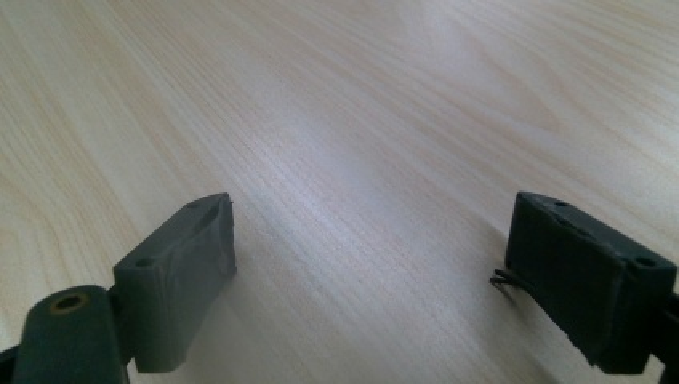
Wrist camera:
Find the difference in distance from the camera, the point at (x=181, y=96) versus the point at (x=527, y=274).

Approx. 1.8 inches

From the camera's point of view, is the point at (x=591, y=253) or the point at (x=95, y=28) farther away?

The point at (x=95, y=28)

Which one is farther, camera-wise: the point at (x=226, y=247) or the point at (x=47, y=21)?

The point at (x=47, y=21)

Between the point at (x=527, y=274) and the point at (x=591, y=253), what's the distance?

Approx. 1.2 inches

